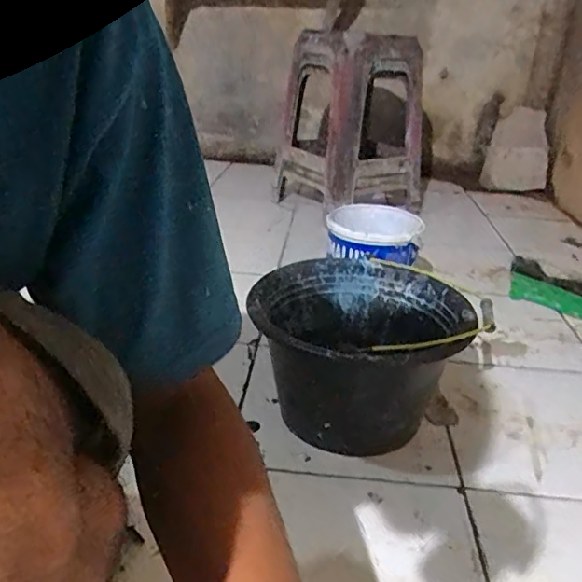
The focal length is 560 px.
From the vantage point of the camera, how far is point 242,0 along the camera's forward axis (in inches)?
79.02

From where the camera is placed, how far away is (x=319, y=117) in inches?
92.11

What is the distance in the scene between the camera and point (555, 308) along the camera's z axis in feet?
3.809

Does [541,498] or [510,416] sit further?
[510,416]

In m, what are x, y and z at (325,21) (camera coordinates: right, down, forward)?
(0.131, -1.010, 2.087)

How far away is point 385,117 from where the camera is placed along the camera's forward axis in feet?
5.820

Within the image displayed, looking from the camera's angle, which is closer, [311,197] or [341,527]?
[341,527]

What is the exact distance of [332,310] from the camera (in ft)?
2.965

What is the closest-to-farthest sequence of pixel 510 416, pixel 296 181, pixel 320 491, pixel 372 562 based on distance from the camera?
pixel 372 562
pixel 320 491
pixel 510 416
pixel 296 181

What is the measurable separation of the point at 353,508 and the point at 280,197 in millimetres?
1300

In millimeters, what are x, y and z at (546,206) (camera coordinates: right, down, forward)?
(889, -294, 1938)

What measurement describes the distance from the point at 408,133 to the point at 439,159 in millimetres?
678

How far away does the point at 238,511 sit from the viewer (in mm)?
324

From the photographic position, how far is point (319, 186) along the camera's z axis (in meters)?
1.611

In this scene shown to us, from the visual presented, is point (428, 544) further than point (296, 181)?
No

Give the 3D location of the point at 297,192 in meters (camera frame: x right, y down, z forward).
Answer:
(0.023, -0.321, 1.813)

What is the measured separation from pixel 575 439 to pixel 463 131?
177.7 centimetres

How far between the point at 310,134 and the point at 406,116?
2.503 ft

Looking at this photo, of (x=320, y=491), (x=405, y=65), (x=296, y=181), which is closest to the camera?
(x=320, y=491)

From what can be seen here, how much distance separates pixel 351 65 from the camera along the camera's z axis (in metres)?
1.477

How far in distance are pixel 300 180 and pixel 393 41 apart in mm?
466

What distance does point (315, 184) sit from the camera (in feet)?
5.308

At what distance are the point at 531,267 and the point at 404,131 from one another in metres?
0.592
